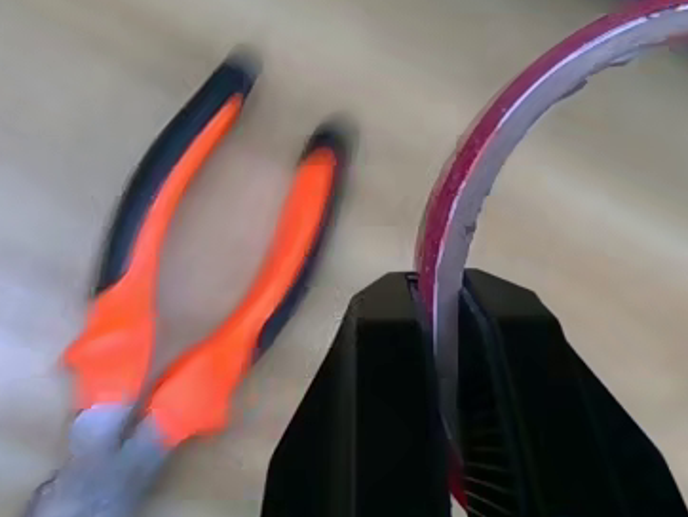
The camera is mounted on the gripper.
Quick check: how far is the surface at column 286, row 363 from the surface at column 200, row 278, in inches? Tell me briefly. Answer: Best guess: 1.4 in.
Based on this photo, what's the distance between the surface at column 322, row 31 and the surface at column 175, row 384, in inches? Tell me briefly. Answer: 5.2 in
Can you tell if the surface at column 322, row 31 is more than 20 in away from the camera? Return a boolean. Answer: False
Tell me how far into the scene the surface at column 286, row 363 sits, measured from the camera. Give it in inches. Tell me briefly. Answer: Looks like 8.7 in.
